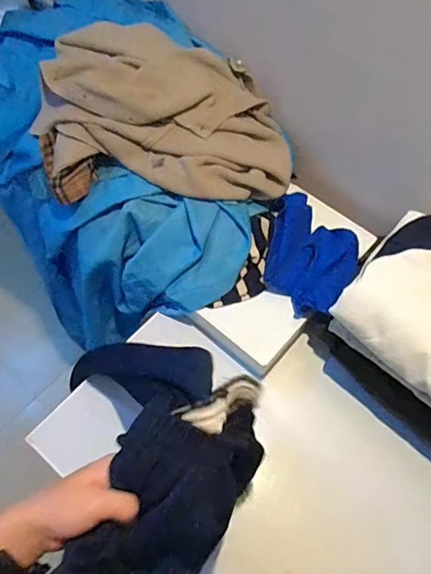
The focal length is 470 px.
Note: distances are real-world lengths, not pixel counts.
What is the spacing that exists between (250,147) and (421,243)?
290mm

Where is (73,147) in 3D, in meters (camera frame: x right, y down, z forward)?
(-0.211, -0.208, 0.700)

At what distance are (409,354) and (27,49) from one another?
0.774 m

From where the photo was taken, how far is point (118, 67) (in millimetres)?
701

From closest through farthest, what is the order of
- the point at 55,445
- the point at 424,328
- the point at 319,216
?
the point at 424,328 → the point at 55,445 → the point at 319,216

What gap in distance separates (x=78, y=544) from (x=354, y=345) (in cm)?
42.3

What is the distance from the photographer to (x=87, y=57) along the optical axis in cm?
70.2

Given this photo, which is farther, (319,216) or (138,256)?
(319,216)

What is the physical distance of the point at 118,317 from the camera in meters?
0.878

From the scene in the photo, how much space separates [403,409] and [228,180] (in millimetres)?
438

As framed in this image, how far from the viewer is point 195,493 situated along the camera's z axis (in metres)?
0.393

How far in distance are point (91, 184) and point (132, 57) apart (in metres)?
0.198

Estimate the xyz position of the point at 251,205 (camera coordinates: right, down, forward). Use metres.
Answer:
(0.056, -0.128, 0.731)

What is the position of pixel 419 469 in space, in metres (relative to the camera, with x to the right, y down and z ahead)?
(0.298, 0.268, 0.678)

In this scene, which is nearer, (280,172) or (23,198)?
(280,172)

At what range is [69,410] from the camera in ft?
2.283

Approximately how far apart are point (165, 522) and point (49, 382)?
1.200 meters

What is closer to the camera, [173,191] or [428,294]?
[428,294]

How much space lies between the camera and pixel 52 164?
2.324 ft

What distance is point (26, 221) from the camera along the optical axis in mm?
883

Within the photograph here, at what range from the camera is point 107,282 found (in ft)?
2.552

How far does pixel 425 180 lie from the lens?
87.5 cm

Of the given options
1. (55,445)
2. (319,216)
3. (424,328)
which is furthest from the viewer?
(319,216)
